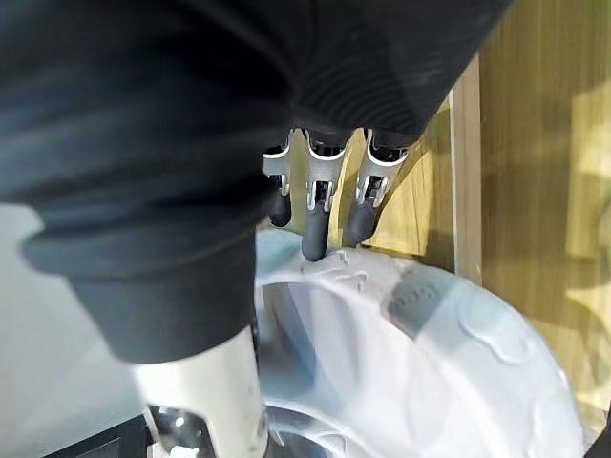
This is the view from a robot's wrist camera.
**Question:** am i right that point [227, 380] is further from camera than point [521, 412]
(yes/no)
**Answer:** No

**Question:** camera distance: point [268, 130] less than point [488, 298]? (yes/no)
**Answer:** Yes

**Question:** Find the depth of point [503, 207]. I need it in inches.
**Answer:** 8.4 inches

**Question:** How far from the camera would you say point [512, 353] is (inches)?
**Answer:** 3.9 inches

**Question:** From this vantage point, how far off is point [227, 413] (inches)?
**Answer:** 2.5 inches

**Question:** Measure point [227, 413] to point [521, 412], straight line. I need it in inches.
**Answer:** 3.7 inches

